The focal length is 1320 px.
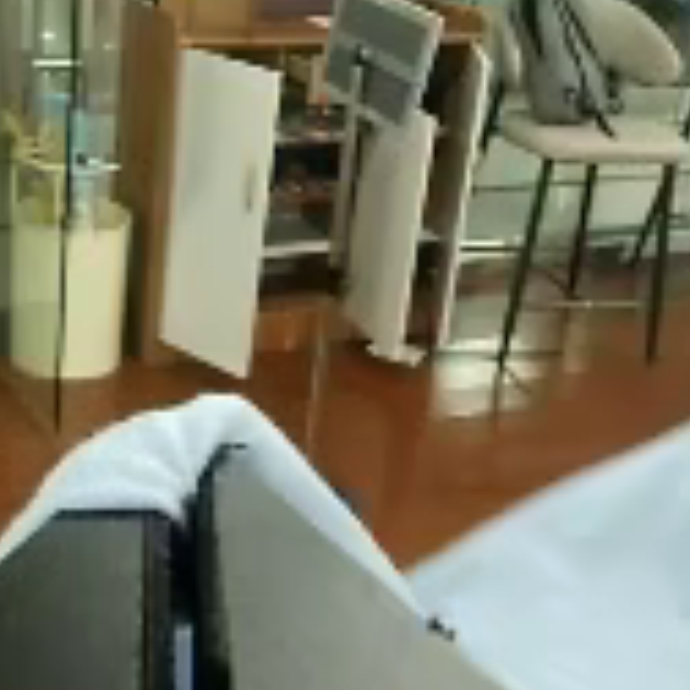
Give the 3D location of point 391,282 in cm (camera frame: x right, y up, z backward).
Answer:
(9.3, 12.7, -267.2)

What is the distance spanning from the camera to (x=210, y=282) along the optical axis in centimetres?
253.7

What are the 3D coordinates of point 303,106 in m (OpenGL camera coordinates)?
(-0.081, 0.475, -2.614)

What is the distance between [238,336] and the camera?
255.0cm

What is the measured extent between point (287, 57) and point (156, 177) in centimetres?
35.2

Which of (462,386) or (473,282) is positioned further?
(473,282)

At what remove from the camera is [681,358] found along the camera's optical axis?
3011 mm

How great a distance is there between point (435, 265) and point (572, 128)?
0.414 metres

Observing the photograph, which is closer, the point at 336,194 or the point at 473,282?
the point at 336,194

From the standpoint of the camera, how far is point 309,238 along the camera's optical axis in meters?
2.693

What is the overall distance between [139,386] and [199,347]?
14.2 cm

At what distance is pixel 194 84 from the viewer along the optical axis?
242.8 centimetres

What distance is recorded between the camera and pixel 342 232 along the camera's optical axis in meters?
2.692

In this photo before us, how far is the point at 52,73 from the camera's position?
7.947ft

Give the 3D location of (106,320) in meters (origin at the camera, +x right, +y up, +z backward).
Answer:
(-0.466, 0.048, -2.553)

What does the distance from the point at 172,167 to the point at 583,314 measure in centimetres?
113.6

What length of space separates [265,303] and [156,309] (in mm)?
222

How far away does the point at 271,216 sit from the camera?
2661mm

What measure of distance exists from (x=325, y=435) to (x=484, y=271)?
1.015 m

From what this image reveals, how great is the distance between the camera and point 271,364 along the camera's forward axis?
2680mm

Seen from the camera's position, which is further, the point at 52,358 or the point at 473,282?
the point at 473,282
